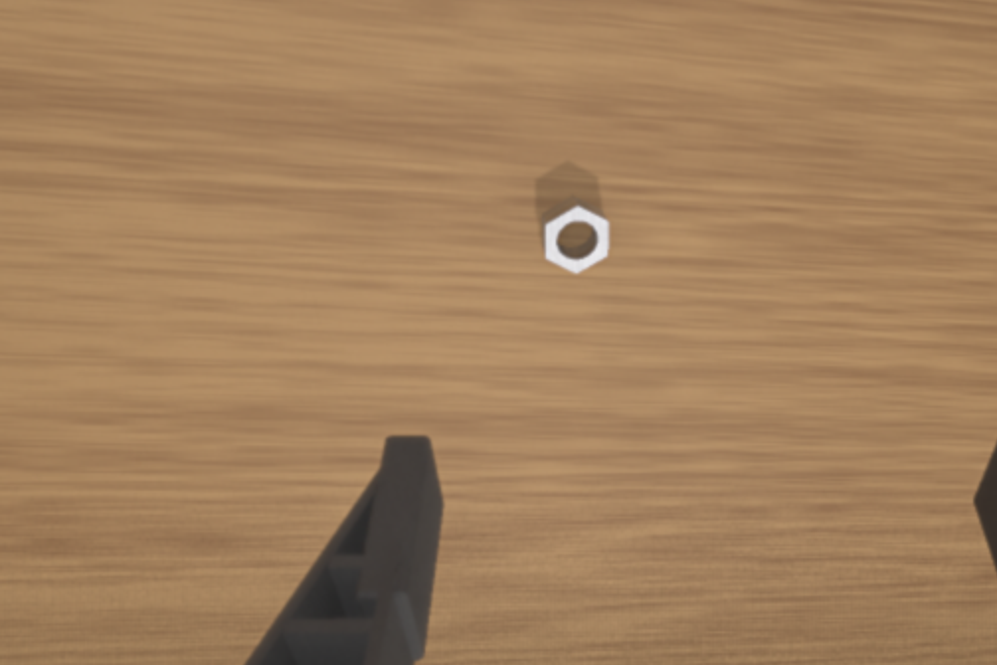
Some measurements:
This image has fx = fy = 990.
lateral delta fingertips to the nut Close to 18 millimetres left.
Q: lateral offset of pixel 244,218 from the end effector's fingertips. Around 85 millimetres left.
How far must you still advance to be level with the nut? The nut: 72 millimetres.
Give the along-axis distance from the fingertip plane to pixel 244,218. 68 millimetres ahead.
